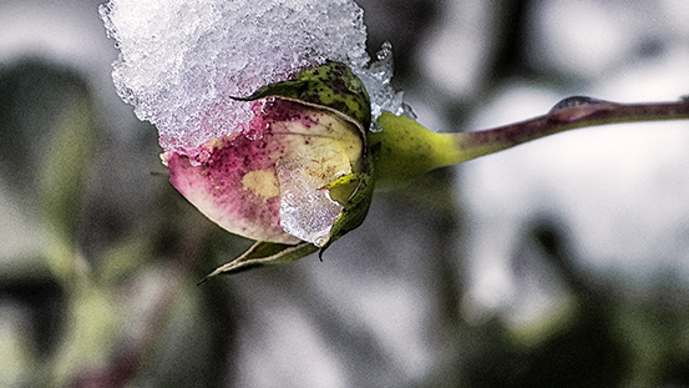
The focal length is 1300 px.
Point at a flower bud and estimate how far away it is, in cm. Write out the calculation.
Location: (288, 162)
Endpoints: (206, 215), (368, 112)
Size in the image = √((368 − 206)² + (215 − 112)²) = 192 px
Actual size ≈ 2.1 cm
Distance = focal length × actual size / size in the image = 1300 × 2.1 / 192 = 14.2 cm
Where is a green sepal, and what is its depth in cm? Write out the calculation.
Location: (324, 91)
Endpoints: (236, 97), (369, 99)
Size in the image = √((369 − 236)² + (99 − 97)²) = 133 px
Actual size ≈ 1.4 cm
Distance = focal length × actual size / size in the image = 1300 × 1.4 / 133 = 13.7 cm
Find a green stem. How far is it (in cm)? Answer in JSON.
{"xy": [567, 115], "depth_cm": 15.2}
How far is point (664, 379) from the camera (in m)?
0.207
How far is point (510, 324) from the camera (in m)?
0.207
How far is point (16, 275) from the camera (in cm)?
20.5
